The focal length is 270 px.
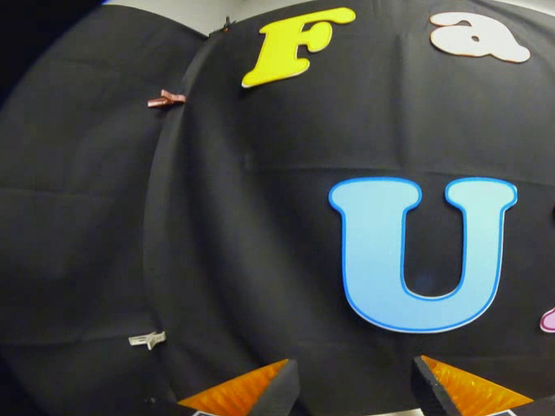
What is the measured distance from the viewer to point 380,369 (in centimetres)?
34.9

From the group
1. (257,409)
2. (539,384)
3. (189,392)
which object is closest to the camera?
(257,409)

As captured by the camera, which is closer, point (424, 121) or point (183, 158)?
point (424, 121)

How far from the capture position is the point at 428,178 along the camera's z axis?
38.4cm

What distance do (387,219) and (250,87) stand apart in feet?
1.608

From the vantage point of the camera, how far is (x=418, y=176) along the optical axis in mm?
394

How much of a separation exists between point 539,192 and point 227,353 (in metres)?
0.739

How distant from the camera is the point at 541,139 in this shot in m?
0.267

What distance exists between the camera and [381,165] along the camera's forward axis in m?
0.433

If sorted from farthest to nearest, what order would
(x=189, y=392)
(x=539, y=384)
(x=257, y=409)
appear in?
1. (x=189, y=392)
2. (x=539, y=384)
3. (x=257, y=409)

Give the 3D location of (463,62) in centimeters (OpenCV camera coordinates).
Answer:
(34.2, -37.1, 36.0)

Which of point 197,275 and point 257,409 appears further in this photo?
point 197,275

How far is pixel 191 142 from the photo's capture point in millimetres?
639

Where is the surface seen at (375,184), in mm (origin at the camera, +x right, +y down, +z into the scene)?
(167, -49, 432)

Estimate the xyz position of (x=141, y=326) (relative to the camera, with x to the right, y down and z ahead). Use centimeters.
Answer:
(-37.7, 31.3, 54.4)

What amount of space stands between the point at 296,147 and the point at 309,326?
1.306 ft

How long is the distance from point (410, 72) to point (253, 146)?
0.381m

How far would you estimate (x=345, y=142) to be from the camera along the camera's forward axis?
473 mm

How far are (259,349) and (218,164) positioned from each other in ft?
1.521

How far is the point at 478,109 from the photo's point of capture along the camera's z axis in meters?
0.341

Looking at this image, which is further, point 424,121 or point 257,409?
point 424,121

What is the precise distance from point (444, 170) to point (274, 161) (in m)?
0.333

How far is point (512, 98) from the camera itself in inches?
11.88
